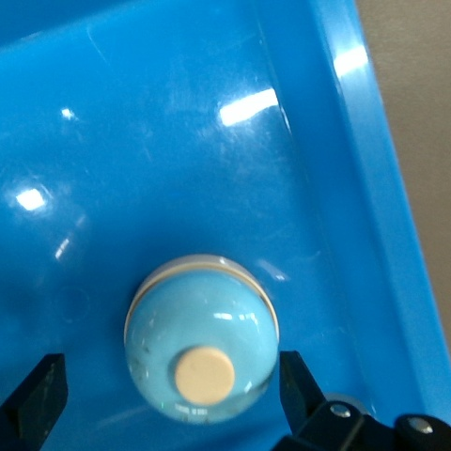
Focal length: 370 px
The light-blue bell at (202, 351) wider than 0.14 m?
=> no
For a robot that picked up the light-blue bell at (202, 351), which way would it carry it to reach the tray at (130, 141), left or right in the frame?
=> left
The light-blue bell at (202, 351) won't move. To reach it, does the tray at (130, 141) go up or down in the image?
=> down
